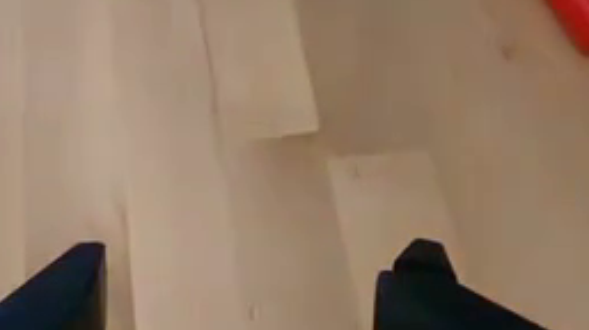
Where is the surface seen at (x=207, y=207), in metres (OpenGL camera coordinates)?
(-0.040, -0.019, -0.333)

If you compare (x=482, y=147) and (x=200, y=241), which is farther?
(x=482, y=147)

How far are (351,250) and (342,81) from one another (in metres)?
0.085

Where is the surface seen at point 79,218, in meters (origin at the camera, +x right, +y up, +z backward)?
(-0.097, -0.024, -0.325)

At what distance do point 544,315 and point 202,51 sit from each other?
0.191 meters

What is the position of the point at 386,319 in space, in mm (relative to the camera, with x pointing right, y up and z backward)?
(11, -20, -99)

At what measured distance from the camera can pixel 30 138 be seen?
13.38 inches

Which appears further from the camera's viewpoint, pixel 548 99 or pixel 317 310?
pixel 548 99

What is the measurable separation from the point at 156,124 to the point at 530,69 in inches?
7.00

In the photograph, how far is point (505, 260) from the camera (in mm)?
335

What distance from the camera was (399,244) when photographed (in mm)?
334

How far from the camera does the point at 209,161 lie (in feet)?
1.125

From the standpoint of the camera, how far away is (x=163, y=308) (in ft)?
1.023

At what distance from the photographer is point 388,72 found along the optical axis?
37.1 cm

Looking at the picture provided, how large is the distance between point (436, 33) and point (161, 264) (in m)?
0.177

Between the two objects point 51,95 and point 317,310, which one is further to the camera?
point 51,95

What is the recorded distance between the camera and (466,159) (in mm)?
354

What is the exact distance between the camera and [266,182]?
13.42 inches

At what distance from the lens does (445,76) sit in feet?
1.222

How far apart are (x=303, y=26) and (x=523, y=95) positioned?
0.351ft
